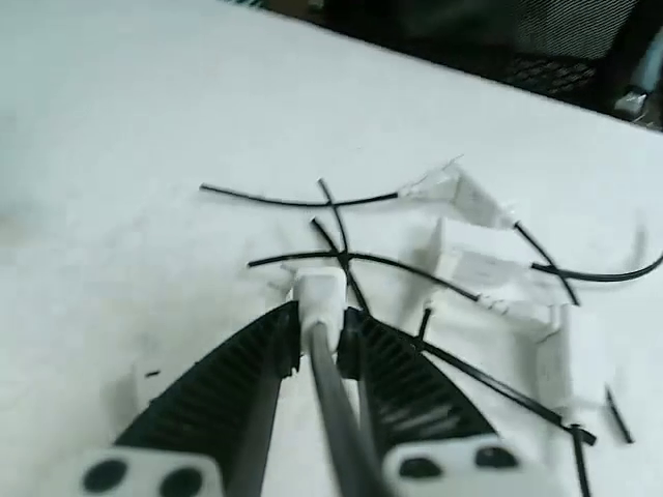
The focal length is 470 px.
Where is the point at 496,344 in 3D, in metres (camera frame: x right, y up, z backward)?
(0.091, -0.055, -0.251)

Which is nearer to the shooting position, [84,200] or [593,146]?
[84,200]

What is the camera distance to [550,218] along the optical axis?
31.1 centimetres

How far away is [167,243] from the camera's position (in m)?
0.280

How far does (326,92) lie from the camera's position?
0.385m

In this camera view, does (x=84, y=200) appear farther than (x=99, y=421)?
Yes

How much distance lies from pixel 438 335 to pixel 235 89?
255 mm

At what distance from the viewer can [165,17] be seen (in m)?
0.445

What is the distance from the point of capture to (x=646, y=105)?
0.581 m

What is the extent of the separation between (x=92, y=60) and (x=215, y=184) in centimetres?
18.9

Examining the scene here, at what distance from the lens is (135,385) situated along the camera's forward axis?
22.4 cm

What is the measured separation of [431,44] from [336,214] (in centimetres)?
48.5

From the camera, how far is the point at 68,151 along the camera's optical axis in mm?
328

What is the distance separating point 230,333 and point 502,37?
0.568m

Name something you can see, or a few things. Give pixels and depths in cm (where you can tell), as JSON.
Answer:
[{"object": "white plug", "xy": [317, 288]}, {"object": "white socket block", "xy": [564, 362], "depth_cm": 24.0}]

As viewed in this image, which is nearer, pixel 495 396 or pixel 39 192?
pixel 495 396

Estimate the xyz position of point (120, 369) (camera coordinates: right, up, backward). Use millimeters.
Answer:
(-100, -62, -230)

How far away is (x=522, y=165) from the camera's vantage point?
344 mm
